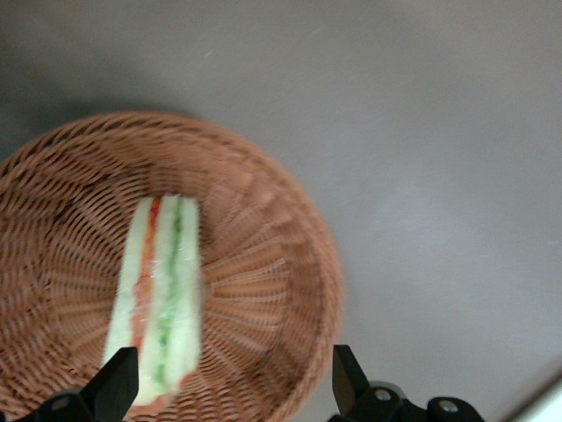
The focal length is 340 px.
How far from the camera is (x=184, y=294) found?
23.6 cm

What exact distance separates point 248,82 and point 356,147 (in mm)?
109

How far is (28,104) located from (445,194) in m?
0.37

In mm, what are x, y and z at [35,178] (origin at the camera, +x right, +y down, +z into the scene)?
(-180, -27, 246)

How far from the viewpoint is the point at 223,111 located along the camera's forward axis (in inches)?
11.40

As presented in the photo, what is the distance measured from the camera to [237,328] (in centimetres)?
31.1

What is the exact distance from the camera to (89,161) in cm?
26.0

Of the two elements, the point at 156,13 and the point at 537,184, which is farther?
the point at 537,184

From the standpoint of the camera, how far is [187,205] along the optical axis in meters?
0.27

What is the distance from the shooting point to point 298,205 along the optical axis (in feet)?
0.85

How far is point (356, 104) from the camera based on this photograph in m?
0.30

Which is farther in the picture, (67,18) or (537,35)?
(537,35)

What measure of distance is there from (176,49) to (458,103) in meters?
0.25

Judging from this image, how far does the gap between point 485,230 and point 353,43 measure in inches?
8.48

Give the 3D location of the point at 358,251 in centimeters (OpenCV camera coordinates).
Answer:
(7.1, 3.4, 32.2)

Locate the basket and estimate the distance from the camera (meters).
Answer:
[264,265], 0.304 meters

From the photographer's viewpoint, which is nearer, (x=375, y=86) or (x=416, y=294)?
(x=375, y=86)

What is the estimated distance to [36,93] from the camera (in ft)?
0.90
